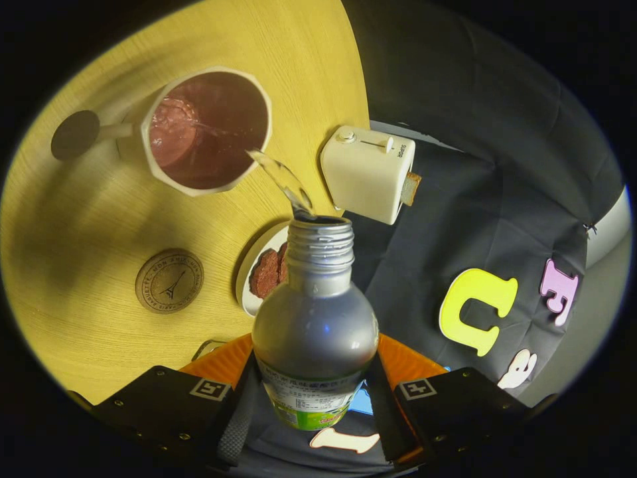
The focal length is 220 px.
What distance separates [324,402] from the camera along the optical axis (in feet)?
0.289

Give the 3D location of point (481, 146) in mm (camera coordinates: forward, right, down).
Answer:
(621, 663, -443)

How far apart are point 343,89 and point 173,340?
2.105 ft

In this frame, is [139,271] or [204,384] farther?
[139,271]

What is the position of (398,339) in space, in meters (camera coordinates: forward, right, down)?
(0.576, 0.250, 0.355)

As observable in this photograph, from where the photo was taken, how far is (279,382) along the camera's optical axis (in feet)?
0.291

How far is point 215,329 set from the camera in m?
0.324

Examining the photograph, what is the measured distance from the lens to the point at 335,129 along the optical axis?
0.431 metres

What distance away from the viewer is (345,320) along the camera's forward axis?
0.088 metres

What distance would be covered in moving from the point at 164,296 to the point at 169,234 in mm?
94

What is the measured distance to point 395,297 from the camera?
62.1cm

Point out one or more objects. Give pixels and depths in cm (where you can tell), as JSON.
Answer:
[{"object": "white faceted cup", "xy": [210, 129]}, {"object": "white plate", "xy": [245, 272], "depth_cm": 31.8}, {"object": "round brown coaster", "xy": [169, 281], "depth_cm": 21.9}, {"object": "small white toaster", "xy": [367, 173], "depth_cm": 37.8}, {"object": "wooden table", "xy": [86, 212]}, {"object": "silver bottle", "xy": [316, 318], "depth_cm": 8.5}]

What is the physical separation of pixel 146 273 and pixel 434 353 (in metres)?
0.760

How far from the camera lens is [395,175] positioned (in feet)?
1.176

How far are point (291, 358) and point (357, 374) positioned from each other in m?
0.037

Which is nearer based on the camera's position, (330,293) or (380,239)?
(330,293)

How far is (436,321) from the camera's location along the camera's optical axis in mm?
568

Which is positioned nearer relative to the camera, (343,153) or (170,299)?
(170,299)
